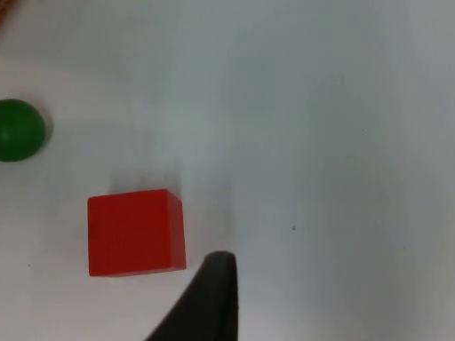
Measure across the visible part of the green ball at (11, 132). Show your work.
Physical span ≈ 4.2 cm
Endpoints: (11, 99), (11, 161)
Apparent span = 161 − 99 = 62 px
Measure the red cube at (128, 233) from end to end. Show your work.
Physical span ≈ 6.3 cm
Endpoints: (88, 236), (183, 229)
Apparent span = √((183 − 88)² + (236 − 229)²) = 95 px
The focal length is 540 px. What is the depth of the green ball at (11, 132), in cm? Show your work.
Distance = focal length × physical span / apparent span = 540 × 4.2 / 62 = 36.6 cm
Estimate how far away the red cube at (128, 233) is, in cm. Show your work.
Distance = focal length × physical span / apparent span = 540 × 6.3 / 95 = 35.8 cm
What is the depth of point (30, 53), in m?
0.422
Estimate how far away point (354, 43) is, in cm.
41.3
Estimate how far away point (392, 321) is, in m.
0.357
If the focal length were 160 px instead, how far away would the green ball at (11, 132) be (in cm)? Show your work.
Distance = focal length × physical span / apparent span = 160 × 4.2 / 62 = 10.8 cm
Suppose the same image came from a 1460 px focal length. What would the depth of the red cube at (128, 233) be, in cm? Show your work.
Distance = focal length × physical span / apparent span = 1460 × 6.3 / 95 = 96.8 cm
